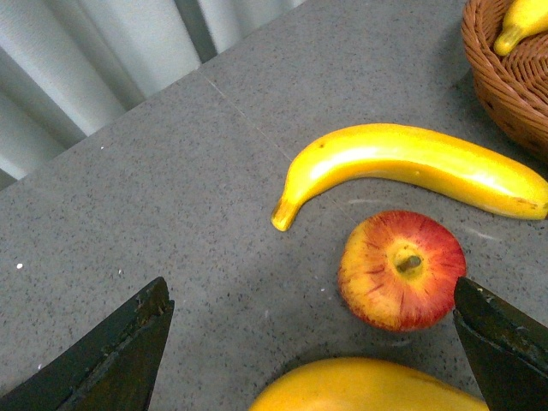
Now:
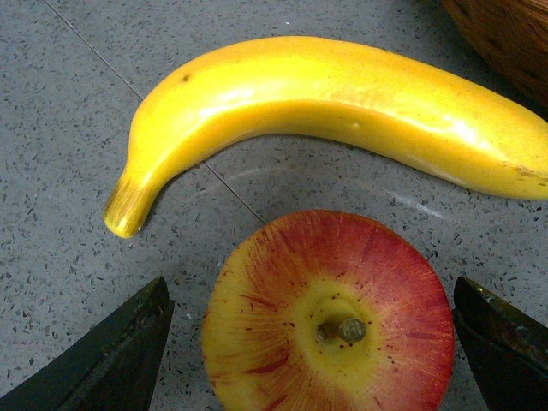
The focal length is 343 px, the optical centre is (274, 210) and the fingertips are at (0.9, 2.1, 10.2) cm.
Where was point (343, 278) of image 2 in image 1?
[410, 238]
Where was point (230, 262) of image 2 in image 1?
[355, 229]
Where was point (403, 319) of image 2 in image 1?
[439, 258]
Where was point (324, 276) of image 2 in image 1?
[401, 237]
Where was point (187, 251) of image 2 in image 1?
[314, 241]
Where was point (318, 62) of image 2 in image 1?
[397, 137]
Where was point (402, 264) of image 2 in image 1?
[439, 234]
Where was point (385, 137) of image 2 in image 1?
[435, 180]
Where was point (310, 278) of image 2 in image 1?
[394, 237]
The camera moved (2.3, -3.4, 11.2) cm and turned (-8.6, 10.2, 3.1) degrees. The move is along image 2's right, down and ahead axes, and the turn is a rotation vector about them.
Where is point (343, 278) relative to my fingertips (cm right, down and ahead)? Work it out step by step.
In image 1: (410, 238)
Lens distortion: small
With the camera's turn undone = (410, 238) rotated by (8.6, -10.2, -3.1) degrees = (343, 181)
Parallax in y = 181 - 278 = -97 px
Pixels from centre = 181 - 210 = -29 px
Depth = (focal length * move down - pixels from centre * move ahead) / parallax = (343 * (-3.4) - (-29) * 11.2) / (-97) = (-1166.2 - (-324.8)) / (-97) = -841.4 / (-97) = 8.7 cm
Right of the camera = (x - centre x) * depth / focal length = (343 - 274) * 8.7 / 343 = 1.8 cm
Down from the camera = (y - centre y) * depth / focal length = (278 - 210) * 8.7 / 343 = 1.7 cm
From the fingertips = (right, down, depth) - fingertips = (1.8, 1.7, 8.7) - (0.9, 2.1, 10.2) = (0.9, -0.4, -1.5) cm
Would closing now pinch that exact spot? maybe
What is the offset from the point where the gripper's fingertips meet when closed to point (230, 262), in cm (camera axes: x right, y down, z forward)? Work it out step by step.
In image 1: (355, 229)
Lens distortion: small
With the camera's turn undone = (355, 229) rotated by (8.6, -10.2, -3.1) degrees = (292, 175)
Parallax in y = 175 - 262 = -87 px
Pixels from centre = 175 - 210 = -35 px
Depth = (focal length * move down - pixels from centre * move ahead) / parallax = (343 * (-3.4) - (-35) * 11.2) / (-87) = (-1166.2 - (-392)) / (-87) = -774.2 / (-87) = 8.9 cm
Right of the camera = (x - centre x) * depth / focal length = (230 - 274) * 8.9 / 343 = -1.1 cm
Down from the camera = (y - centre y) * depth / focal length = (262 - 210) * 8.9 / 343 = 1.3 cm
From the fingertips = (right, down, depth) - fingertips = (-1.1, 1.3, 8.9) - (0.9, 2.1, 10.2) = (-2.0, -0.8, -1.3) cm
Would closing now pinch that exact spot? maybe
